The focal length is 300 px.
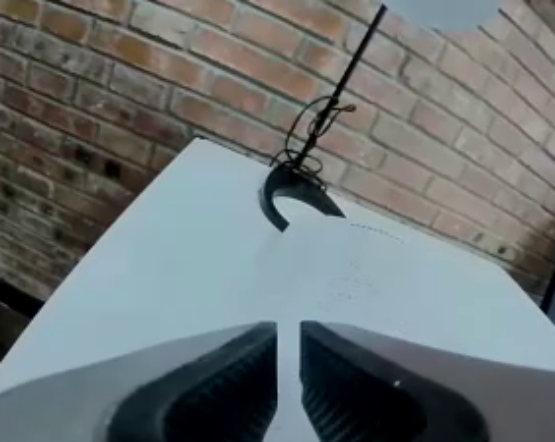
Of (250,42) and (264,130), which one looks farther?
(264,130)

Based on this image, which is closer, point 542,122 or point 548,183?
point 542,122

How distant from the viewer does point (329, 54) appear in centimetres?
45.8

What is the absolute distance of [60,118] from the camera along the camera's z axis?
496 mm

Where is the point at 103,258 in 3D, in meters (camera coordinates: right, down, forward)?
(-0.133, 0.031, 0.211)

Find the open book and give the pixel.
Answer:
[355, 262]

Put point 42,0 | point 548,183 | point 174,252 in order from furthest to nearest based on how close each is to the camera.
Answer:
1. point 548,183
2. point 42,0
3. point 174,252

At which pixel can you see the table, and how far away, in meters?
(148, 268), 0.227 meters

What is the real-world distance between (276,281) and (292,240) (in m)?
0.085

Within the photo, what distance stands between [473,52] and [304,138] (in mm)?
380

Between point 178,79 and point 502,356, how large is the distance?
68.0cm

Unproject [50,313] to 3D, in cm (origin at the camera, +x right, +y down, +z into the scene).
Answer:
(-13.9, 6.1, 15.7)

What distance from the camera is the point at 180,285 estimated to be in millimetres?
227

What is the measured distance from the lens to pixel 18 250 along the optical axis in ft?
2.137

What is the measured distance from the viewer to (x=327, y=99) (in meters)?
0.497

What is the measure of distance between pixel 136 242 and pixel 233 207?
14.2cm

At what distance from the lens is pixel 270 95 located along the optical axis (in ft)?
1.616

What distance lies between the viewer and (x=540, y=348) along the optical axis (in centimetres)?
40.0

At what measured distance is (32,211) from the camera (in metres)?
0.595
